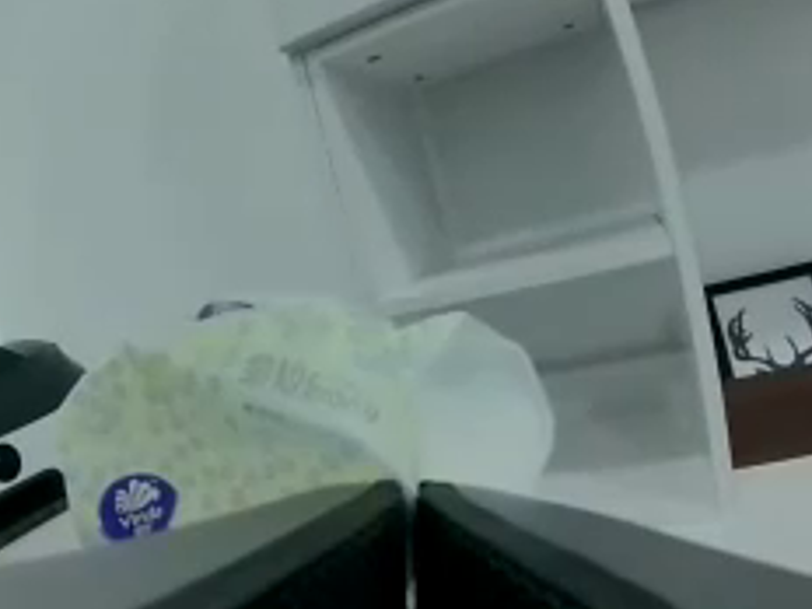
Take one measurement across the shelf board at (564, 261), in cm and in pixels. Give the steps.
Physical size ≈ 24.7 cm
Opposite edges: (387, 303), (666, 237)
Size in the image = √((666 − 387)² + (303 − 237)²) = 287 px
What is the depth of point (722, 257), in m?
0.591
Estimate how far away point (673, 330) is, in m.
0.611
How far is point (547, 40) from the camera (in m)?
0.598
